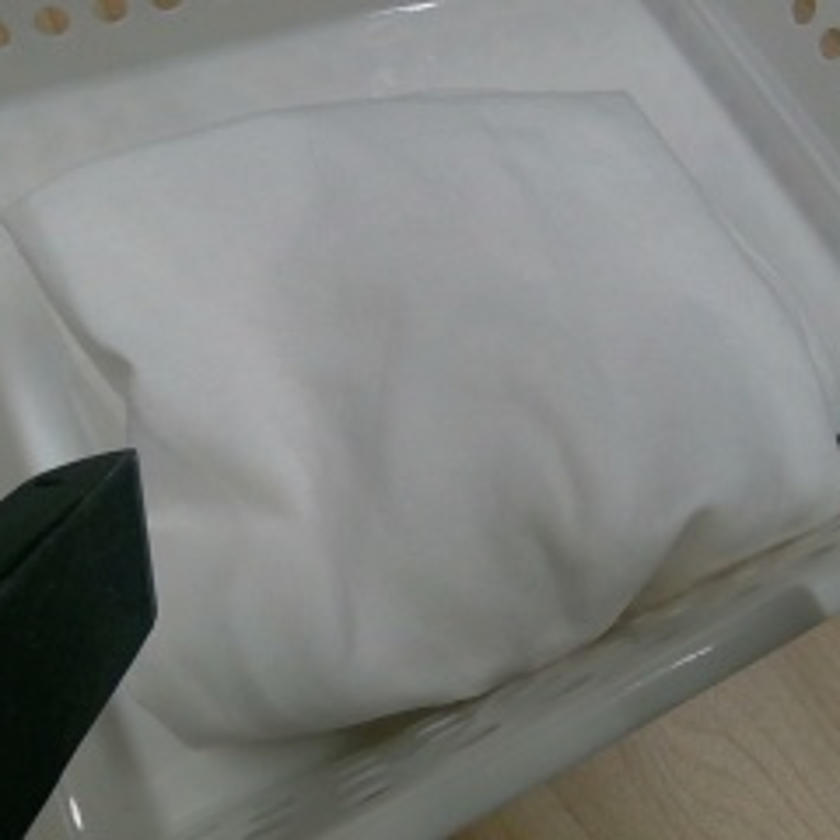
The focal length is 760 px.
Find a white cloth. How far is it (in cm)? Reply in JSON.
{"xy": [428, 313], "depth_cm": 14.7}
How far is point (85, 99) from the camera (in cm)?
21.3
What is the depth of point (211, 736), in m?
0.144
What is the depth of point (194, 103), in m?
0.218
